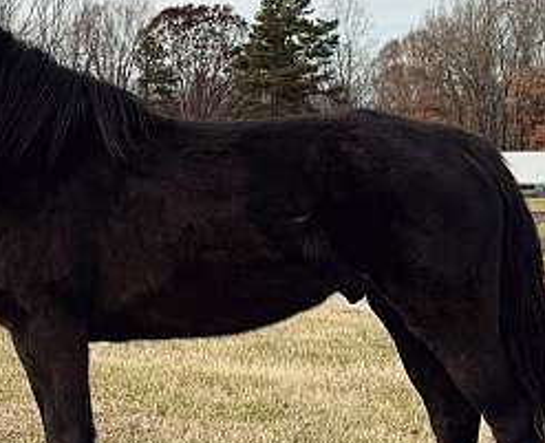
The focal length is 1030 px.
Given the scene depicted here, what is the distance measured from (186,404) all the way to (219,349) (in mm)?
2515

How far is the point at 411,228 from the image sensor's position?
4042 mm

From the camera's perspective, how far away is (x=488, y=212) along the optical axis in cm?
417

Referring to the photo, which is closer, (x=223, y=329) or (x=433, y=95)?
(x=223, y=329)

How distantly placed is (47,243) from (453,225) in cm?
160

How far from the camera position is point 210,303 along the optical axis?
416 centimetres

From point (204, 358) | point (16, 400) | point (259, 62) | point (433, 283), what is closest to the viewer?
point (433, 283)

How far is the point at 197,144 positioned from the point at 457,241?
113 centimetres

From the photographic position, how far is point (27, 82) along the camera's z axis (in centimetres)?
422

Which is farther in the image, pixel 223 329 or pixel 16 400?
pixel 16 400

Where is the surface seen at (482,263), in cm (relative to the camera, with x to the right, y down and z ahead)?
(82, 16, 410)

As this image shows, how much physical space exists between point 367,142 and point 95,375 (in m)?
5.02

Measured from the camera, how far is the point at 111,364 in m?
9.06

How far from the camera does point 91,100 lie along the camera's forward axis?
4267mm

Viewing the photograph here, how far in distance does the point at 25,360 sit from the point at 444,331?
1.68 metres

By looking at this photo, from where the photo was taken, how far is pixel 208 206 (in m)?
4.10

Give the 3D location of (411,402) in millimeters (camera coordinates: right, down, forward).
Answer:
(1016, 1324, 7702)

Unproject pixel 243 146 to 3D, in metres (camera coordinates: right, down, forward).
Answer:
(-0.12, -0.31, 4.22)

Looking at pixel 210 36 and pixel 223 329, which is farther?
pixel 210 36

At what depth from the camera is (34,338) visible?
160 inches

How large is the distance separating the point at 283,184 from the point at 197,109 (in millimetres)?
39086

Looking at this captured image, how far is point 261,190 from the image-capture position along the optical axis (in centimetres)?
410

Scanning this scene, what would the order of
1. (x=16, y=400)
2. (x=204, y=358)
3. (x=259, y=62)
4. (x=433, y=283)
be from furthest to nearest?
(x=259, y=62)
(x=204, y=358)
(x=16, y=400)
(x=433, y=283)
